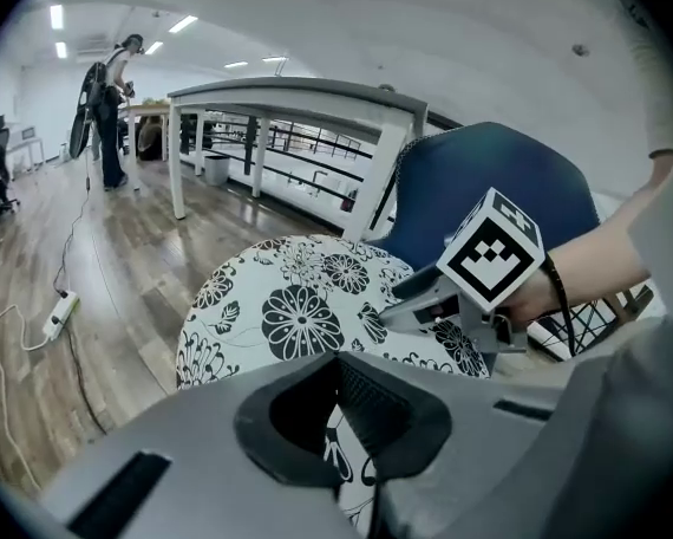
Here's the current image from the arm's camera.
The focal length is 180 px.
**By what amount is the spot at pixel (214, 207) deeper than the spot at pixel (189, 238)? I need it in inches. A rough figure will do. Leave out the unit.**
12

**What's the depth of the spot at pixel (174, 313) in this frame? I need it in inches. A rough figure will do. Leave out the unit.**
21

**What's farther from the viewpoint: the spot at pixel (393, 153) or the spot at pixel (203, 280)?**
spot at pixel (203, 280)

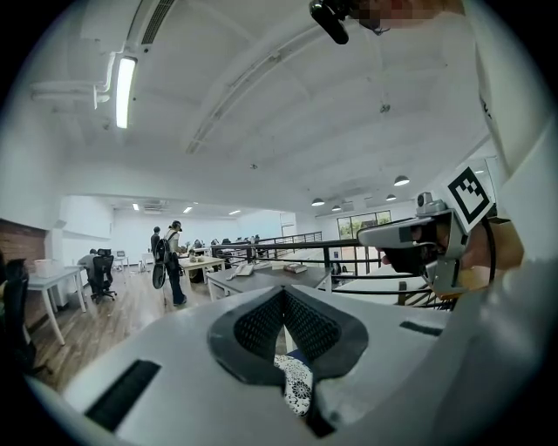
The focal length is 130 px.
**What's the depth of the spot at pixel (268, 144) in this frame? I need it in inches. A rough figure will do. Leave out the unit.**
130

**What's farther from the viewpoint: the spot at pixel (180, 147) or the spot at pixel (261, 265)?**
spot at pixel (180, 147)

